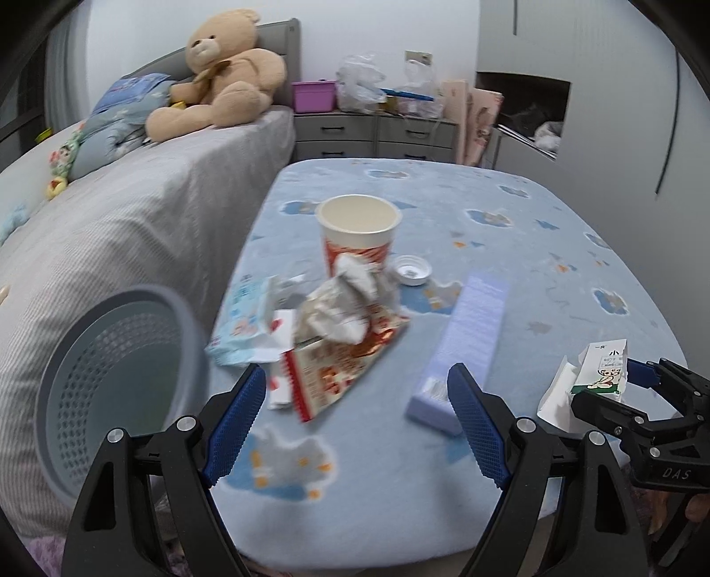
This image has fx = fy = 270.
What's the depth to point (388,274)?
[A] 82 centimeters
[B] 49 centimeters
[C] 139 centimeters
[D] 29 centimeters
D
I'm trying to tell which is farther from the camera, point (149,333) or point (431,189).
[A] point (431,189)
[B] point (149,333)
A
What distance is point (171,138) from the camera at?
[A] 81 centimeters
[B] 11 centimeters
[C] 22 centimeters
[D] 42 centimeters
A
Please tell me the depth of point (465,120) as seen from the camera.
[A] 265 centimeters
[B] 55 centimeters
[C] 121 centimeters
C
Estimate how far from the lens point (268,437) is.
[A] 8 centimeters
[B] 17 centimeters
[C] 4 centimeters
B
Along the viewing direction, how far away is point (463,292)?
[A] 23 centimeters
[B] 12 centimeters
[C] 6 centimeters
A
